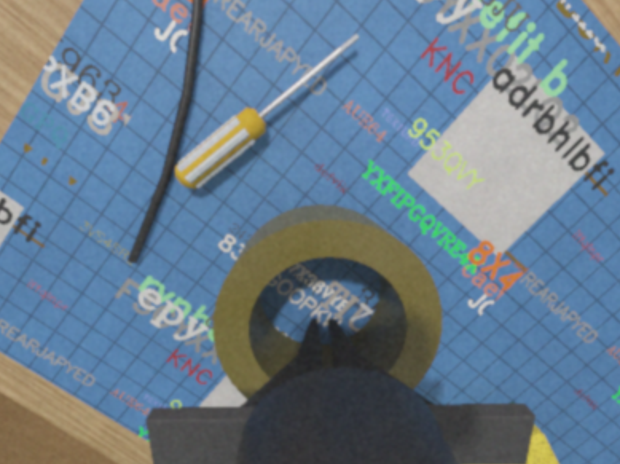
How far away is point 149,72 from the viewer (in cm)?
16.0

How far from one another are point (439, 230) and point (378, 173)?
0.169ft

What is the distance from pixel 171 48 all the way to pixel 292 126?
7.4 centimetres

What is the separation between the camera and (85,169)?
0.17 meters

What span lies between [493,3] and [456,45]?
2.5 cm

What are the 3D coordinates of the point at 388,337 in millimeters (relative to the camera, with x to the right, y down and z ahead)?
(42, 57, 170)

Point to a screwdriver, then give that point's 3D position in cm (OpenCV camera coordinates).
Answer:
(238, 134), at (-3.7, -4.9, 15.5)

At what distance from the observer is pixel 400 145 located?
0.18 meters

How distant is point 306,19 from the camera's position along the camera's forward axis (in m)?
0.16

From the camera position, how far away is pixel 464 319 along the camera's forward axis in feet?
0.67

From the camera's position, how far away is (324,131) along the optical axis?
172 mm

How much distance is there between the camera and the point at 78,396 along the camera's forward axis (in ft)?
0.66

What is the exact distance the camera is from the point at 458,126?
17.6 centimetres

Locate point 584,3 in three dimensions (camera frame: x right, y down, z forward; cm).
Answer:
(14.0, -11.7, 16.5)
